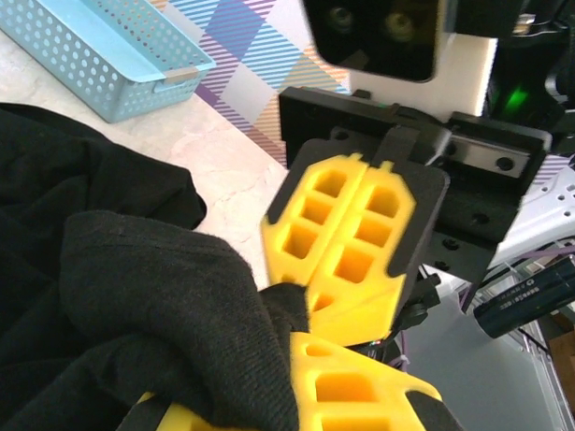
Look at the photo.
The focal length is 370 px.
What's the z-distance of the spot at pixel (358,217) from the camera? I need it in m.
about 0.117 m
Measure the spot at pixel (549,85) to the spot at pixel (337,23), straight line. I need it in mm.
about 149 mm
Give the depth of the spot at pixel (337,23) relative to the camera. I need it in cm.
about 10.7 cm
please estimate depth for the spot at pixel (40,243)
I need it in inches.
about 11.8 in
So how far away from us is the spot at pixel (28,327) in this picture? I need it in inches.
about 9.6 in
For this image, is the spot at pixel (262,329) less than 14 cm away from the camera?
yes
